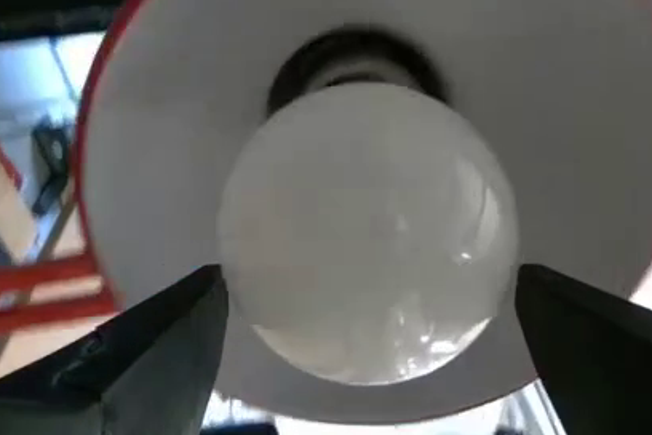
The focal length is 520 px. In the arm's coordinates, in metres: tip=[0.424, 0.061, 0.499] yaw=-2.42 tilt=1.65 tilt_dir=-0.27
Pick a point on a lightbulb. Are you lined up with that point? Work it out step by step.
Lightbulb: pixel (369, 210)
Spot straight below the gripper: left of the image
Gap right in the image ~ -0.013 m (measured parallel to the ground, though from here the point appears right of the landing spot)
Gap up in the image ~ -0.015 m
Image right, in the arm's axes = (cos(yaw), sin(yaw)) = (cos(-2.42), sin(-2.42)) = (-0.751, -0.661)
Image up, in the arm's axes = (-sin(yaw), cos(yaw)) = (0.661, -0.751)
Move = gap right * image right + gap up * image up = -0.013 * (-0.751, -0.661) + (-0.015) * (0.661, -0.751) = (0.000, 0.020) m
Target = tip + move = (0.424, 0.061) + (0.000, 0.020) = (0.424, 0.081) m
Distance to move = sqrt(0.000**2 + 0.020**2) = 0.02000 m
Lined up (within 0.02 m)? 0.02000 >= 0.02, so no
